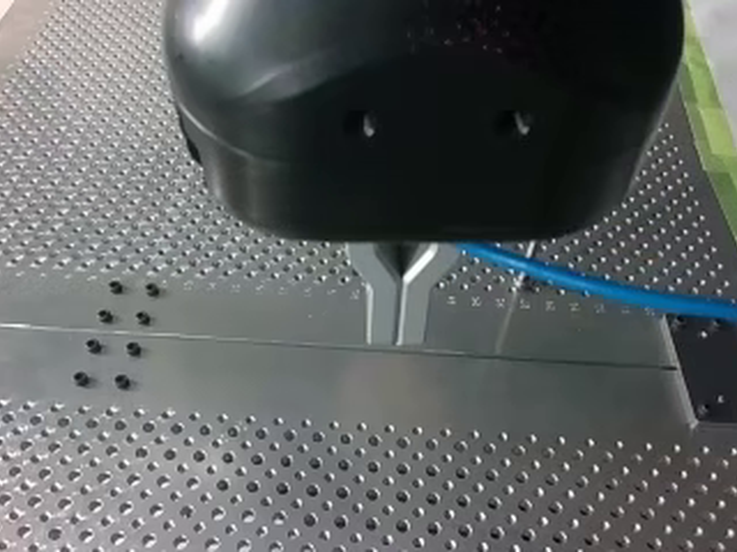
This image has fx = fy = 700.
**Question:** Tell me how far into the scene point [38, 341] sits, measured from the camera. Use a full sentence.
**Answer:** The camera sees point [38, 341] at a depth of 53.2 cm.

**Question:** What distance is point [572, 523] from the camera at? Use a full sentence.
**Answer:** The picture puts point [572, 523] at a depth of 46.0 cm.

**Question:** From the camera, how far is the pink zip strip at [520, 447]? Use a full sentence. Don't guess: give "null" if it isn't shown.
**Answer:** null

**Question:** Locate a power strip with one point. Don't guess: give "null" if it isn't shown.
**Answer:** null

